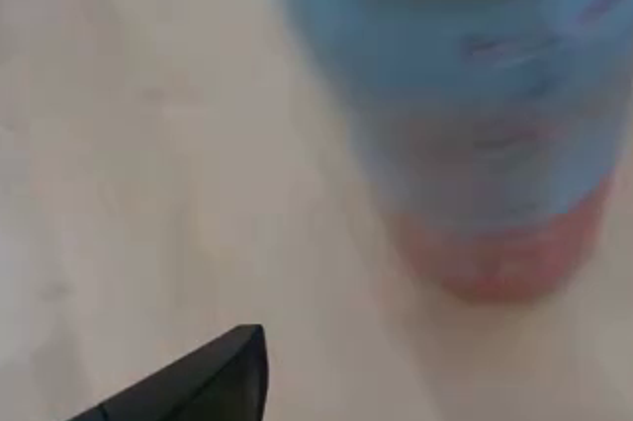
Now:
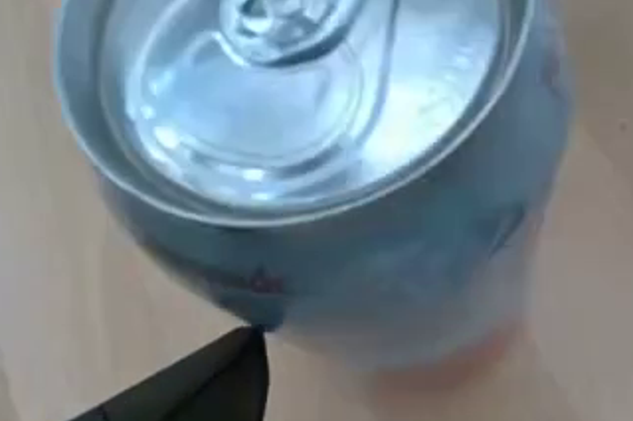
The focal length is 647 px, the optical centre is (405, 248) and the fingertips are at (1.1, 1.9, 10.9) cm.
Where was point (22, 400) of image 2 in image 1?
[90, 360]
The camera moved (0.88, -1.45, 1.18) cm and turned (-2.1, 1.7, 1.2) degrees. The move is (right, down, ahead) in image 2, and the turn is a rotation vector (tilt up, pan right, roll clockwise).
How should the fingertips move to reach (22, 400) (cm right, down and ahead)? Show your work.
In image 1: (90, 360)
Lens distortion: small
Without the rotation = (90, 360) rotated by (2.1, -1.7, -1.2) degrees = (70, 344)
Disparity in y = 344 - 400 = -56 px
Pixels from centre = 344 - 248 = 96 px
Depth = (focal length · move down - pixels from centre · move ahead) / disparity = (647 · (-1.45) - 96 · 1.18) / (-56) = (-938.15 - 113.28) / (-56) = -1051.43 / (-56) = 18.8 cm
Right of the camera = (x - centre x) · depth / focal length = (22 - 405) · 18.8 / 647 = -11.1 cm
Down from the camera = (y - centre y) · depth / focal length = (400 - 248) · 18.8 / 647 = 4.4 cm
From the fingertips = (right, down, depth) - fingertips = (-11.1, 4.4, 18.8) - (1.1, 1.9, 10.9) = (-12.2, 2.5, 7.9) cm
Between the fingers? no
